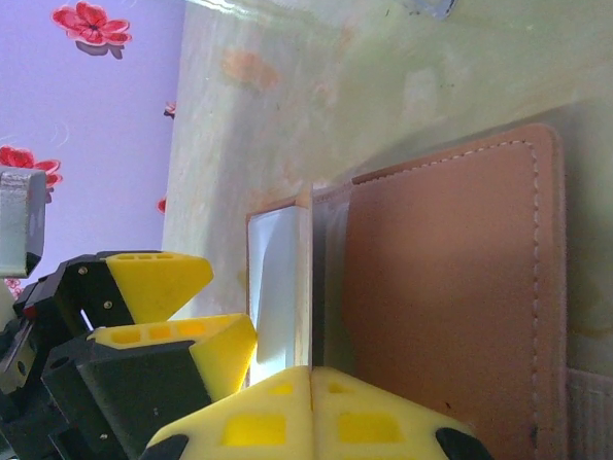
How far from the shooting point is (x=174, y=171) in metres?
0.570

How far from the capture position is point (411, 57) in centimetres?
11.3

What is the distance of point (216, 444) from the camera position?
62 millimetres

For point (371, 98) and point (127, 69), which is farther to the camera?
point (127, 69)

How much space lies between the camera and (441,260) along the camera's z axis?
86mm

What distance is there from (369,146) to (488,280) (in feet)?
0.215

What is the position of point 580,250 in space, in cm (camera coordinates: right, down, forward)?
(4.6, 0.3, 6.7)

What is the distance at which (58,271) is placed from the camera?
223 mm

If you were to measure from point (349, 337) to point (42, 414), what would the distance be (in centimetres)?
11.7

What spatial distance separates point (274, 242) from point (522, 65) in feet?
0.350

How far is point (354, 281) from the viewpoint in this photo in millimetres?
117

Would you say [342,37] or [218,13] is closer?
[342,37]

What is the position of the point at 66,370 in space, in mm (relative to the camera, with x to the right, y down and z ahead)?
(-78, 46, 129)

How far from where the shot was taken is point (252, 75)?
0.258 metres

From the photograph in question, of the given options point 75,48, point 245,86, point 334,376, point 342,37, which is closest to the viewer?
point 334,376

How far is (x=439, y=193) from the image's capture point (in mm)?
88

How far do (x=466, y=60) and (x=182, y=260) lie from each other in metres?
0.208

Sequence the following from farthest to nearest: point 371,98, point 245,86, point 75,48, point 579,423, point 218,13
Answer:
point 75,48 → point 218,13 → point 245,86 → point 371,98 → point 579,423

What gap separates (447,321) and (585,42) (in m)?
0.057

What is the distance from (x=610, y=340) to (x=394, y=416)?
0.036 m

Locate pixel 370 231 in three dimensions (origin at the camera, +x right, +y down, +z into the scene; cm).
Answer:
(1.8, 0.0, 11.0)

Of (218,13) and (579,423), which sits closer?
(579,423)

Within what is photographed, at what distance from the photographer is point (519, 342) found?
0.069 metres
